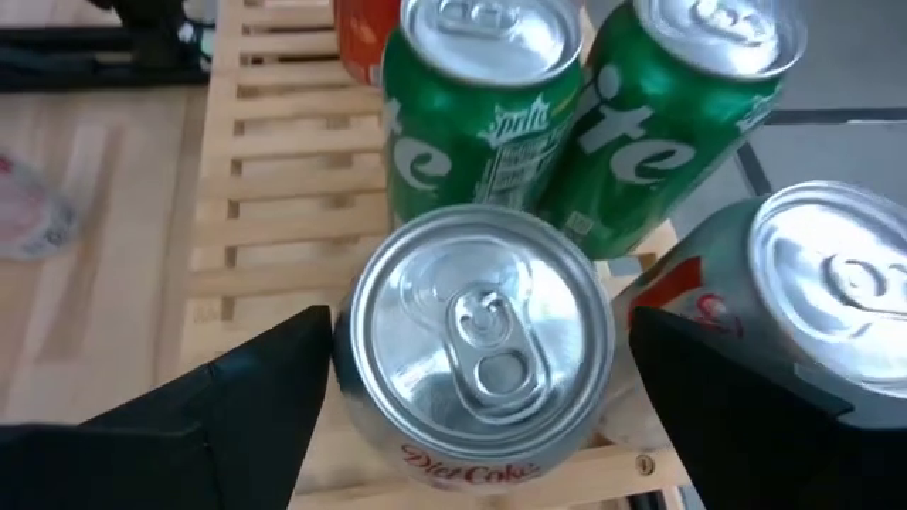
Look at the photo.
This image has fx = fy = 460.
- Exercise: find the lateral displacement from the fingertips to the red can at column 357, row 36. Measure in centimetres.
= left 5.9
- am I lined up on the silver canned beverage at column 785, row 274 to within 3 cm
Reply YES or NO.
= NO.
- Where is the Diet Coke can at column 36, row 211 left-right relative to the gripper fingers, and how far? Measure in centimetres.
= left 32.8
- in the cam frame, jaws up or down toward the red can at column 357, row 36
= up
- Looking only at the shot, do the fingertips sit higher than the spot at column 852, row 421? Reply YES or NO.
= YES.
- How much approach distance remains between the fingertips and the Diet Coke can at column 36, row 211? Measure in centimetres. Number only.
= 24.1
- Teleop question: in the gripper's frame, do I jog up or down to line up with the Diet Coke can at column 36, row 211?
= down
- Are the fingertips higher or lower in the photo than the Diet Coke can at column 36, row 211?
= Lower.
